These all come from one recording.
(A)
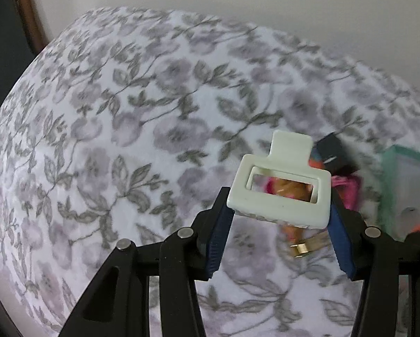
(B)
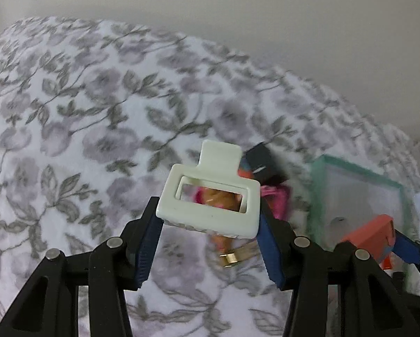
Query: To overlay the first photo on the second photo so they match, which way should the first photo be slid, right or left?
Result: Left
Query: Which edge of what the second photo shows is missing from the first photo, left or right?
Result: Right
